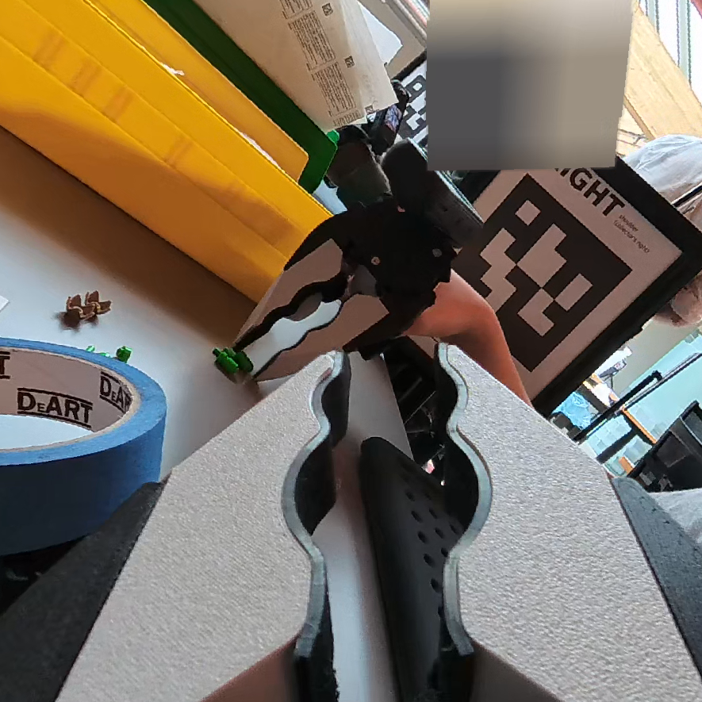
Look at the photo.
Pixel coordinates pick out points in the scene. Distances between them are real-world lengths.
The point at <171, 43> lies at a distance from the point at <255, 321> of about 32.2 cm.
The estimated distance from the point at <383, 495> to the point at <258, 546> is 34.8 cm.
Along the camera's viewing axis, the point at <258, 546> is 8.2 cm out.
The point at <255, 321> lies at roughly 44.9 cm from the camera.
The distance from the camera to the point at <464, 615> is 7.1 cm.
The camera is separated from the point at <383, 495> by 42.1 cm.
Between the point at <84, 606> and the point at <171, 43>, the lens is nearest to the point at <84, 606>.
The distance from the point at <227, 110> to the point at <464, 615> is 65.4 cm.
